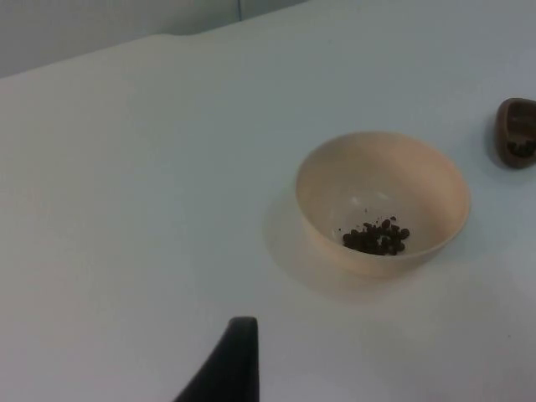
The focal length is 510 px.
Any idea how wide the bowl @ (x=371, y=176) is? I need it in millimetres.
The real width of the bowl @ (x=371, y=176) is roughly 142 millimetres.
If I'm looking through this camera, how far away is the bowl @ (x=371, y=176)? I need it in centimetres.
From the viewpoint of this photo, the bowl @ (x=371, y=176) is 50.1 centimetres away.
